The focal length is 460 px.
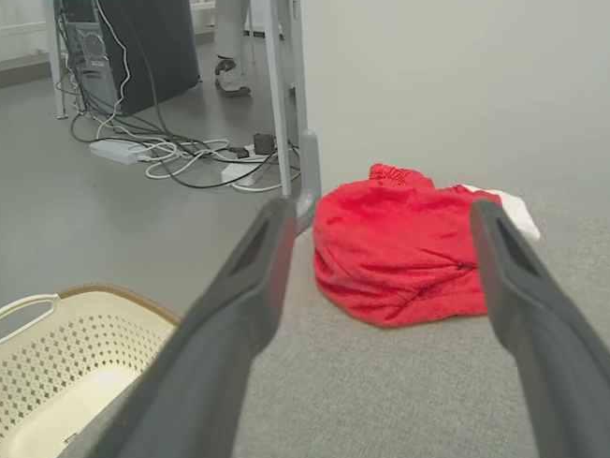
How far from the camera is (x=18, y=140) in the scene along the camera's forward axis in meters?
1.935

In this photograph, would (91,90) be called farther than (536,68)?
Yes

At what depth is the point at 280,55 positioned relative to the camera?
1.067 m

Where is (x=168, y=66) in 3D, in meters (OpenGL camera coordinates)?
(-0.584, 0.709, -2.076)

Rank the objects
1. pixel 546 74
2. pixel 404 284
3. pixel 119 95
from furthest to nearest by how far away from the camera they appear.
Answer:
pixel 119 95, pixel 546 74, pixel 404 284

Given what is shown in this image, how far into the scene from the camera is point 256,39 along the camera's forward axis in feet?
7.379

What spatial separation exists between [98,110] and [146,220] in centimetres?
92.7

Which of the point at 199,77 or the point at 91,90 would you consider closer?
the point at 91,90

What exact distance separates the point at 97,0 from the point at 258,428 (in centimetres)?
185.6

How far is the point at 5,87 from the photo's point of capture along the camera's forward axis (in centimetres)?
266.3

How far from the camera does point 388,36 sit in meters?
0.795

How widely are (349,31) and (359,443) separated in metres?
0.766

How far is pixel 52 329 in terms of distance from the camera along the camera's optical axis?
30.15 inches

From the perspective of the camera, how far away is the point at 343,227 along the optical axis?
349mm

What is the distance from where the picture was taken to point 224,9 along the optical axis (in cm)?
213.6

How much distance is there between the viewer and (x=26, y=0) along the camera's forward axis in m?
2.694

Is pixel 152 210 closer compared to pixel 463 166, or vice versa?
pixel 463 166

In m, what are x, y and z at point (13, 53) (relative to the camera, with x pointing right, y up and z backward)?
(-1.602, 0.977, -2.760)

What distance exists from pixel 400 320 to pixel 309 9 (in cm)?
75.0

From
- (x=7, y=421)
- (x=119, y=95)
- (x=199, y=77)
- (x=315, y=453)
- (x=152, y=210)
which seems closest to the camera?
(x=315, y=453)

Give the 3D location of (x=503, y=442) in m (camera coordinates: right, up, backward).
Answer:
(0.102, -0.111, -0.230)

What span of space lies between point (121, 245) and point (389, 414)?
3.421 feet

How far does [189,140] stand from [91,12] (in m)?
0.603
